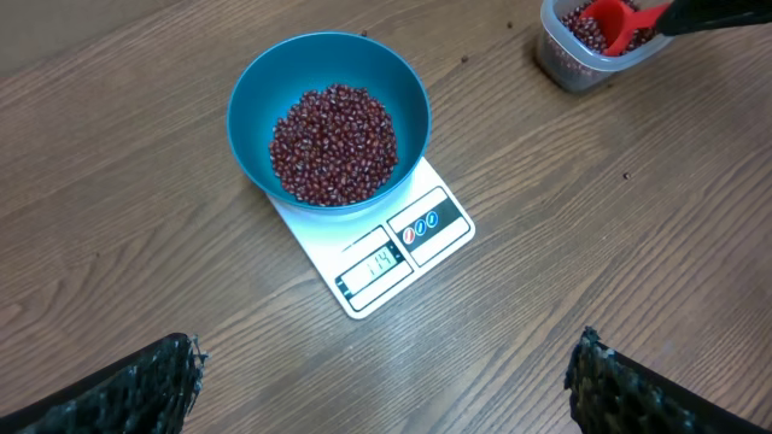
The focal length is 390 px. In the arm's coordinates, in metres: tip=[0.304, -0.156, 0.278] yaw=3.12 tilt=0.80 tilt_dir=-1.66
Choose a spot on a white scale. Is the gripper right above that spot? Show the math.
White scale: at (374, 247)
Going straight down, the gripper lands at: (364, 357)
Gap right in the image ≈ 0.006 m
Gap up in the image ≈ 0.099 m
Image right, in the arm's axes = (cos(yaw), sin(yaw)) = (cos(3.12), sin(3.12)) = (-1.000, 0.022)
Image up, in the arm's axes = (-sin(yaw), cos(yaw)) = (-0.022, -1.000)
Move = gap right × image right + gap up × image up = 0.006 × (-1.000, 0.022) + 0.099 × (-0.022, -1.000) = (-0.008, -0.099) m
New position = tip + move = (0.304, -0.156) + (-0.008, -0.099) = (0.296, -0.255) m
Length of the move = √((-0.008)² + (-0.099)²) = 0.099 m
Lined up (within 0.02 m)? 0.099 ≥ 0.02, so no
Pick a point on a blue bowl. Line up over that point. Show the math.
Blue bowl: at (315, 60)
Going straight down, the gripper lands at: (364, 357)
Gap right in the image ≈ -0.056 m
Gap up in the image ≈ 0.260 m
Image right, in the arm's axes = (cos(yaw), sin(yaw)) = (cos(3.12), sin(3.12)) = (-1.000, 0.022)
Image up, in the arm's axes = (-sin(yaw), cos(yaw)) = (-0.022, -1.000)
Move = gap right × image right + gap up × image up = -0.056 × (-1.000, 0.022) + 0.260 × (-0.022, -1.000) = (0.050, -0.261) m
New position = tip + move = (0.304, -0.156) + (0.050, -0.261) = (0.354, -0.417) m
Length of the move = √(0.050² + (-0.261)²) = 0.266 m
Already lined up (within 0.02 m)? 0.266 ≥ 0.02, so no
